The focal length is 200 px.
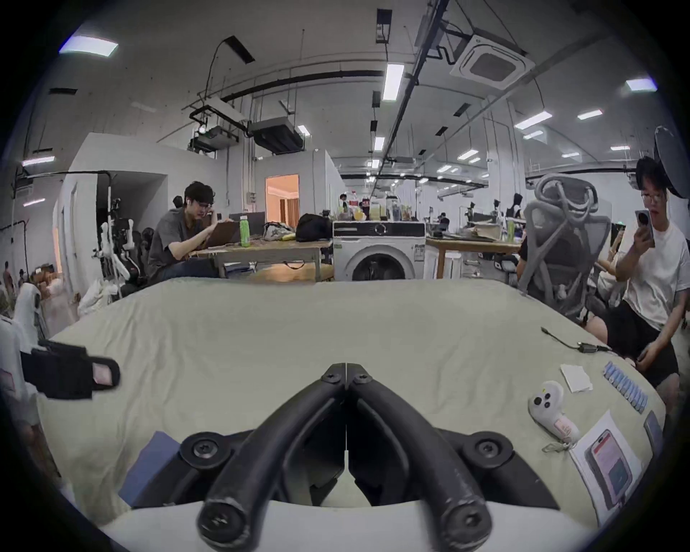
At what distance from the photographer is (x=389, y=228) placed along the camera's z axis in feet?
3.931

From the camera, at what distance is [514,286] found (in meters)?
0.811

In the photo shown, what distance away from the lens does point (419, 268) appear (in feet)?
4.116

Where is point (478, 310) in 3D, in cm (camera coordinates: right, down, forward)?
(44.3, 11.4, 58.0)

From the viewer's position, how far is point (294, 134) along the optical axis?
456.1 cm

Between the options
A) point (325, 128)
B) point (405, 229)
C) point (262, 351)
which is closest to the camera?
point (262, 351)

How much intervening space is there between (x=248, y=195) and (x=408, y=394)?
21.473 ft

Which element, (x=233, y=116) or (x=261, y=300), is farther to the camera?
(x=233, y=116)

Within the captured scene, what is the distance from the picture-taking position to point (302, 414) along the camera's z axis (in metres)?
0.063

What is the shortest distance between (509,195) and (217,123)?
26.911 feet

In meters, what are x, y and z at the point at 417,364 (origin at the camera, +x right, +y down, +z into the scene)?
(0.145, 0.178, 0.370)

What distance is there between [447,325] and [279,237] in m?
1.143

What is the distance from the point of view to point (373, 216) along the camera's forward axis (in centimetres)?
142.3

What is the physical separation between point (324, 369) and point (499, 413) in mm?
327

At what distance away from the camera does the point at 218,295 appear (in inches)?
30.55

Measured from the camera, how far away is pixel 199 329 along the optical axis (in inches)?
19.00

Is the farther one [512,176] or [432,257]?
[512,176]

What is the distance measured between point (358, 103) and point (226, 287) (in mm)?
7346

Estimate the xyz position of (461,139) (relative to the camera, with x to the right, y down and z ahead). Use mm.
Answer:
(4273, -5011, 5616)

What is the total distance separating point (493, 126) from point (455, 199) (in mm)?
3162

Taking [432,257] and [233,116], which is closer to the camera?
[432,257]

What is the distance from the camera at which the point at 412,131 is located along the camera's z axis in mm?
6559

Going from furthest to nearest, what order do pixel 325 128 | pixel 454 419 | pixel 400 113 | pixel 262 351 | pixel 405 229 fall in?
pixel 325 128, pixel 400 113, pixel 405 229, pixel 262 351, pixel 454 419
